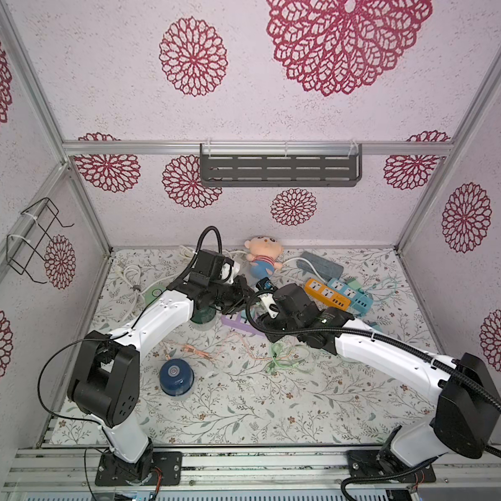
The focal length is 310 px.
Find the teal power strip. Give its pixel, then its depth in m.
(361, 302), 1.042 m
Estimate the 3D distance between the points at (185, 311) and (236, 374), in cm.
38.1
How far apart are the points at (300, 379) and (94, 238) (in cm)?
90.9
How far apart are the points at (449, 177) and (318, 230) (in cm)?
45.2
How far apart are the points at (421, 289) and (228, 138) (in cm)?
88.5
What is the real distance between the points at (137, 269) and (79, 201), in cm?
30.1
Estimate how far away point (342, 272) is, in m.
1.144
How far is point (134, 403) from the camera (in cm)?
51.1
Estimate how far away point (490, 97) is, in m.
0.825
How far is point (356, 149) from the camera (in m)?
0.934
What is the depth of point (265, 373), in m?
0.897
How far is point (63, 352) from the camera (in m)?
0.452
